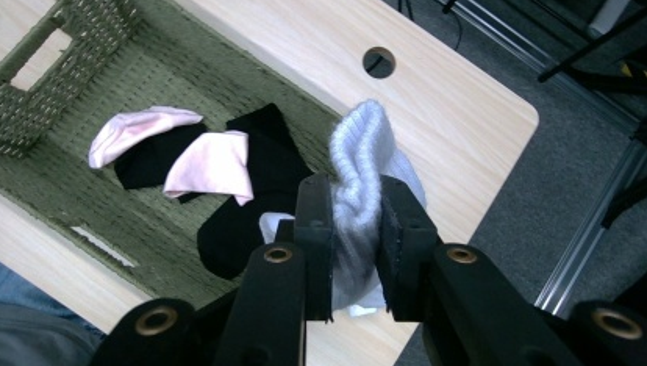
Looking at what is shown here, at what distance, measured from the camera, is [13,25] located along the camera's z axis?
45.8 centimetres

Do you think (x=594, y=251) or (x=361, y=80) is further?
(x=594, y=251)

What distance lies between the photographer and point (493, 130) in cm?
50.6

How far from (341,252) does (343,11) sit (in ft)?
1.61

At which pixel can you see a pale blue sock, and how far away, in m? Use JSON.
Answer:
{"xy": [358, 182], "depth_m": 0.093}

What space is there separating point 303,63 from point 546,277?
1154mm

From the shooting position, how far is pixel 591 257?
1.19 meters

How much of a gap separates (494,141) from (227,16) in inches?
17.00

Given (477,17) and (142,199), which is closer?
(142,199)

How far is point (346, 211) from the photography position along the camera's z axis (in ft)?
0.30

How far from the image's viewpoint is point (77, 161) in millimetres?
446

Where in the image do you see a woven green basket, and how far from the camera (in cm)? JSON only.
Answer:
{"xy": [77, 33], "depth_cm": 38.8}

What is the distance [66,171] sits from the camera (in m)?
0.44

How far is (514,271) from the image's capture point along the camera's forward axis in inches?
45.57

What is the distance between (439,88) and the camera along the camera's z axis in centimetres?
50.5

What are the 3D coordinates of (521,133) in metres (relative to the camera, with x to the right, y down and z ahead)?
(0.298, -0.074, 0.510)

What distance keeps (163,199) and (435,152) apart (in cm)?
38.4

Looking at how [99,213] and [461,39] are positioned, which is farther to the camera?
[461,39]

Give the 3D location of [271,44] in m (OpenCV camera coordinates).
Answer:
(-0.075, -0.199, 0.486)
